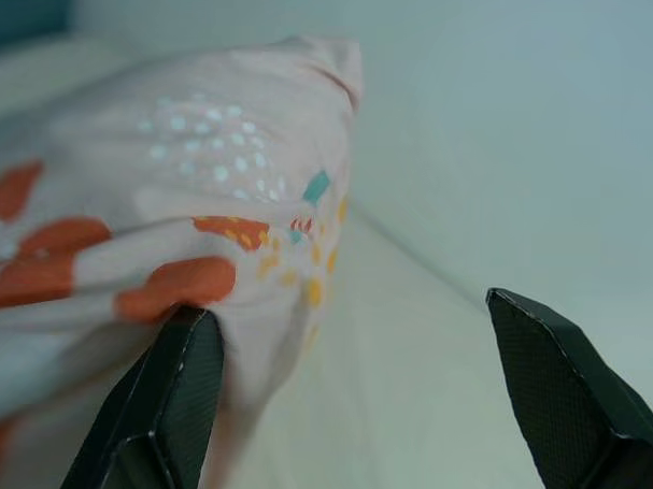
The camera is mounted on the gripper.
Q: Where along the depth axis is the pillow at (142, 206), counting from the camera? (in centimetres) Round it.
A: Approximately 12 centimetres
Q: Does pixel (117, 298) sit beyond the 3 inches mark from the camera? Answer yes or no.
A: Yes
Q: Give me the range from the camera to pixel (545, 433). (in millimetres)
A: Approximately 86 millimetres
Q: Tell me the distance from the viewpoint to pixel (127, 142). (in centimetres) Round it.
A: Approximately 14 centimetres
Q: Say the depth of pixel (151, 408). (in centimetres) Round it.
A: Approximately 7 centimetres
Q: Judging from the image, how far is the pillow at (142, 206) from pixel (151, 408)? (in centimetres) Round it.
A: Approximately 7 centimetres
